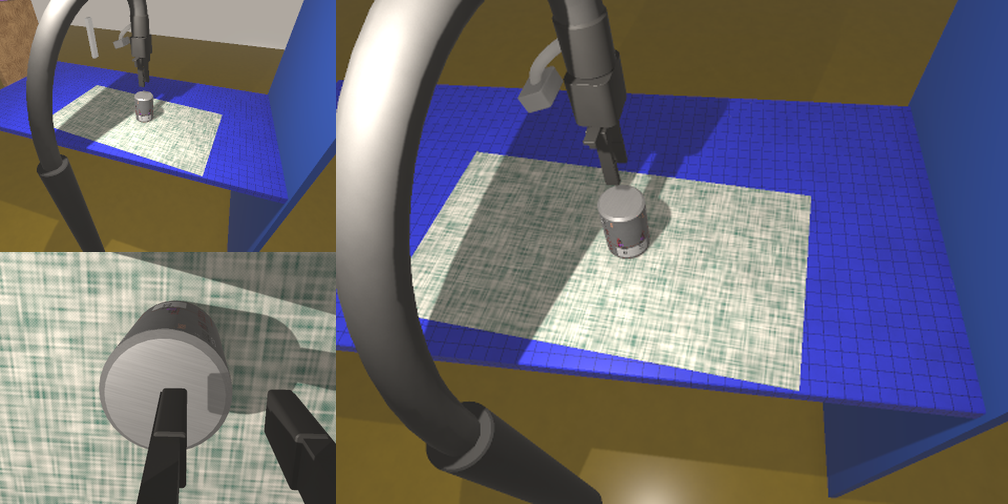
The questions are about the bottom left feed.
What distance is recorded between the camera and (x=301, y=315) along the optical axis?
0.898 feet

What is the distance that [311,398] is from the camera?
29.8 centimetres

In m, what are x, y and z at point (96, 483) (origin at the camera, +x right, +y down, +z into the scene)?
(-0.071, 0.105, 0.347)

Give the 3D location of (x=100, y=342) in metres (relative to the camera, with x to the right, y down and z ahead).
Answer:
(-0.057, -0.031, 0.294)

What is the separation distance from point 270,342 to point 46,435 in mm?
222

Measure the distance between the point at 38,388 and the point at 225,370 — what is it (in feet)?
0.648

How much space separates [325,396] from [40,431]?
262mm

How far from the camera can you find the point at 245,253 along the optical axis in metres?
0.261

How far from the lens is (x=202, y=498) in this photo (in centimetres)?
34.4

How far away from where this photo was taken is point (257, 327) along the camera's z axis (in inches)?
11.01

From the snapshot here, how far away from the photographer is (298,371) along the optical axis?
290mm

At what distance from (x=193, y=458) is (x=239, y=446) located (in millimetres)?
45

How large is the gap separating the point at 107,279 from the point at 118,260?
1.7cm

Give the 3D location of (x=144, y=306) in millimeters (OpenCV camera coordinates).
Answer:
(-19, -58, 281)

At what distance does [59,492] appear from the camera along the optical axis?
1.162ft

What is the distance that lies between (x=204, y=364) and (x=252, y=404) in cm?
14.0

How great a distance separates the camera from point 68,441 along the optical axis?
332mm

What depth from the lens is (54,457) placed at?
340 millimetres
